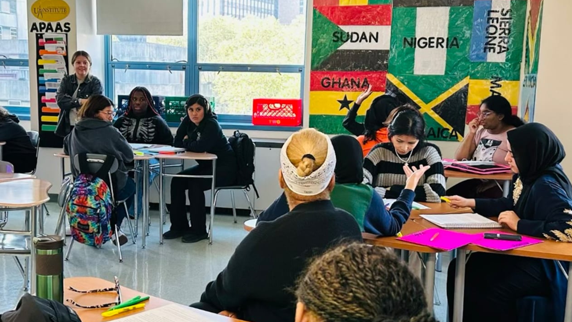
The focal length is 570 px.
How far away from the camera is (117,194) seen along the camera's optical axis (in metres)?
4.65

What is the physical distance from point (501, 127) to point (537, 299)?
247 centimetres

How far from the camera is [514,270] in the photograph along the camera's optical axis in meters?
2.60

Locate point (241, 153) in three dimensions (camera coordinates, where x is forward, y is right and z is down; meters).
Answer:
(5.28, -0.41, -0.07)

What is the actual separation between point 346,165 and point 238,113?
4178 mm

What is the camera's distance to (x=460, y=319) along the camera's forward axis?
2.53 meters

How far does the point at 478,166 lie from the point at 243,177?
6.86ft

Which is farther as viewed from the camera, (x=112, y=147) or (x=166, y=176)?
(x=166, y=176)

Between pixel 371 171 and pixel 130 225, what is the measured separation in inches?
94.8

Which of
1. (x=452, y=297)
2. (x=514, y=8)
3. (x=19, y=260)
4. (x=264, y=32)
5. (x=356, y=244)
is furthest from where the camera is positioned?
(x=264, y=32)

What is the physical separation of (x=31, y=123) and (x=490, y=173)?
194 inches

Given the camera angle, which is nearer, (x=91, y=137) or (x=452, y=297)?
(x=452, y=297)

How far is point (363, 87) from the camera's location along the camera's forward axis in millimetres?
5652

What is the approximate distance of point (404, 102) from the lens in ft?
18.1

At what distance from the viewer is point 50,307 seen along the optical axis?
131cm

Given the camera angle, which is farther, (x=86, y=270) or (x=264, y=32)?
(x=264, y=32)

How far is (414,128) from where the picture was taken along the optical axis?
3395 mm

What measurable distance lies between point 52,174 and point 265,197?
2.51 m

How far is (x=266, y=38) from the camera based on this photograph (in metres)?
6.21

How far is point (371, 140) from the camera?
4.33 m

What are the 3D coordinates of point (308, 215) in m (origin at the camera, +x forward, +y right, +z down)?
(1.68, 0.07, 0.16)

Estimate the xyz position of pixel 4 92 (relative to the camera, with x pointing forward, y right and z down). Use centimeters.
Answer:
(692, -343, -83)

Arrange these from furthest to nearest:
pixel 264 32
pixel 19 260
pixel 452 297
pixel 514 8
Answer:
pixel 264 32 > pixel 514 8 > pixel 19 260 > pixel 452 297
